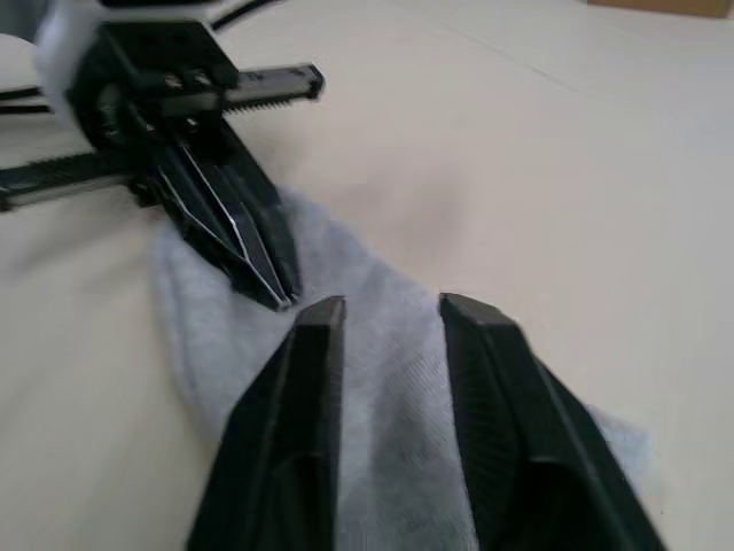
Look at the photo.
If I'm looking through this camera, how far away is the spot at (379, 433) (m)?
0.110m
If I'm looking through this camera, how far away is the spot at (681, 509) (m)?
0.108m
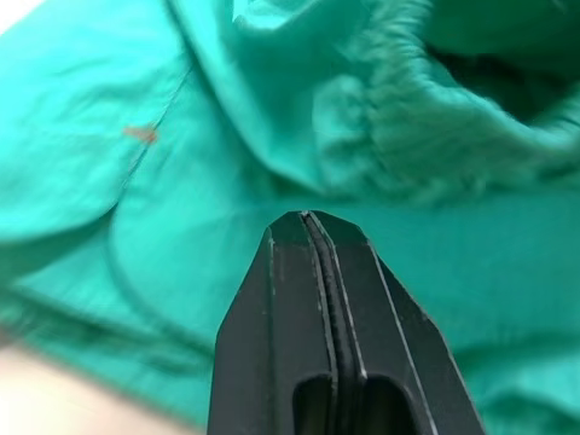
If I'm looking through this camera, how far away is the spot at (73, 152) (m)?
0.110m
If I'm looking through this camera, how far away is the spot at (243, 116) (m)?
0.114m
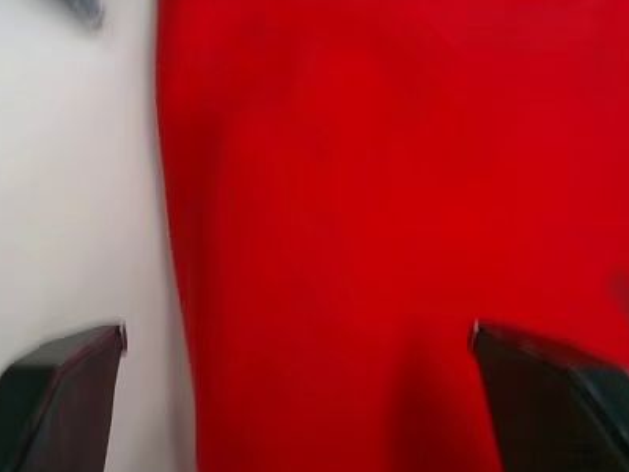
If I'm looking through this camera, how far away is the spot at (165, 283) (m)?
0.126m
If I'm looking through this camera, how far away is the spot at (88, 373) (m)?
0.078m
